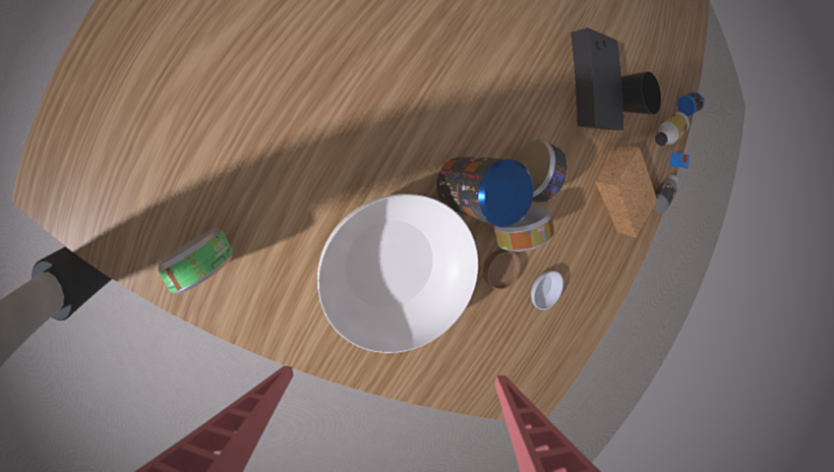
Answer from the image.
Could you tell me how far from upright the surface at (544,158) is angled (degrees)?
0°.
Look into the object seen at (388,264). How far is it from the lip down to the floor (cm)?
5.2 cm.
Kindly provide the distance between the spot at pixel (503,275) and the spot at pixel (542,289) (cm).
10.2 cm.
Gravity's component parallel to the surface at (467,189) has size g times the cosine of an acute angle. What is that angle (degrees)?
0°.
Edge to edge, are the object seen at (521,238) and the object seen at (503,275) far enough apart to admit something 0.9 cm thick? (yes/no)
Yes.
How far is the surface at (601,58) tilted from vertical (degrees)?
90°.
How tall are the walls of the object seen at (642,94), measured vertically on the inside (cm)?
7.3 cm.
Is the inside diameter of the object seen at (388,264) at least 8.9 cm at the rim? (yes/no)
Yes.
